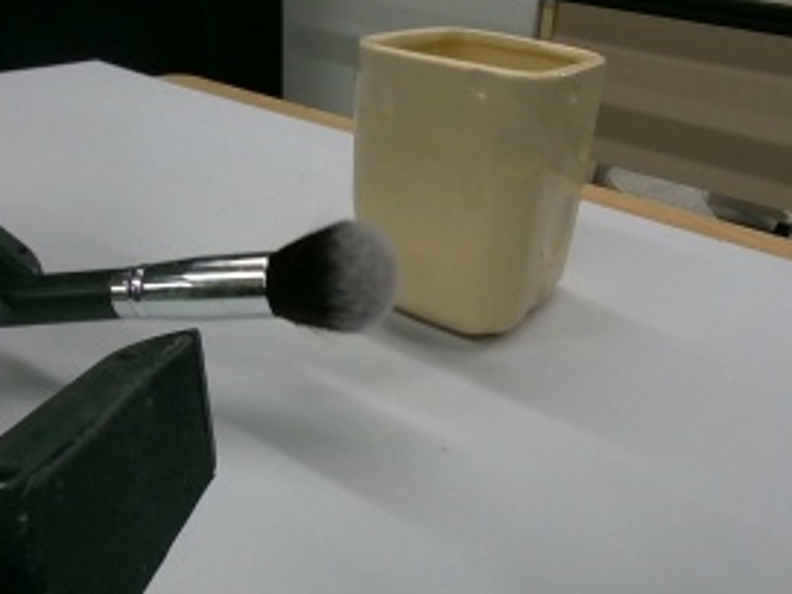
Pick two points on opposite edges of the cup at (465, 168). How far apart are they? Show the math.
Physical size ~ 13.4 cm
Edge pixels: (441, 327), (486, 32)
Size in the image = sqrt((486 - 441)**2 + (327 - 32)**2) = 298 px
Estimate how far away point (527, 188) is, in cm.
22.9
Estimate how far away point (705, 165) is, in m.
1.38
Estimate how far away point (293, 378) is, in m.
0.24
